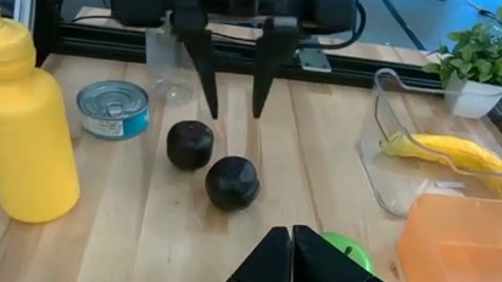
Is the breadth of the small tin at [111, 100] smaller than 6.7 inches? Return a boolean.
True
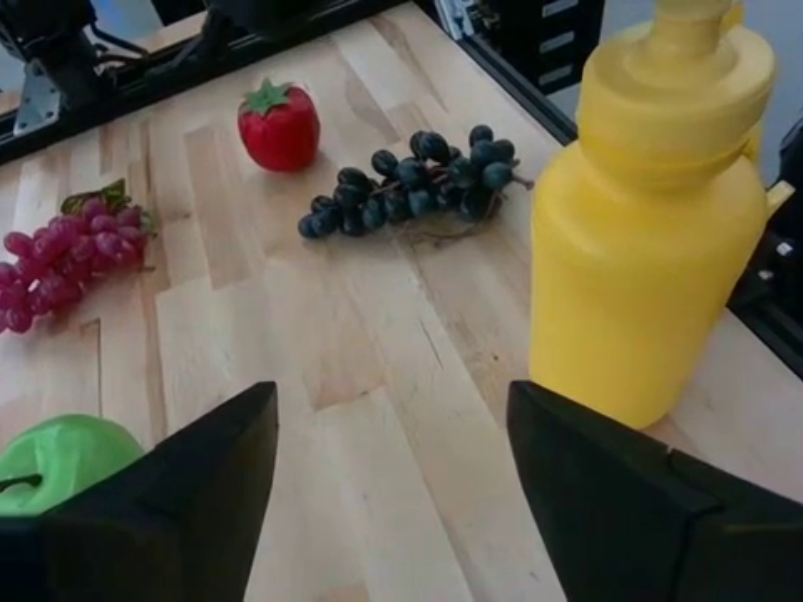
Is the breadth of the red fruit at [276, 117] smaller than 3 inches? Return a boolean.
True
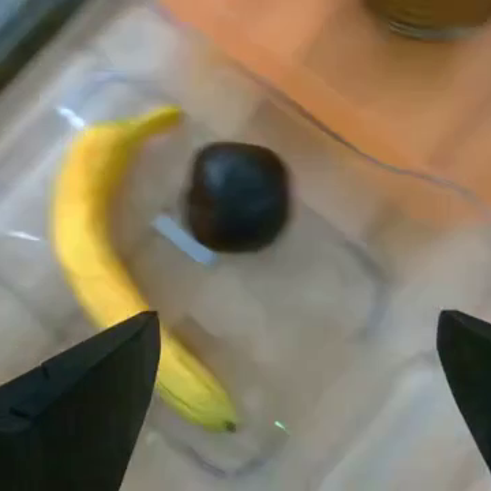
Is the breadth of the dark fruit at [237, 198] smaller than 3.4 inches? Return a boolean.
True
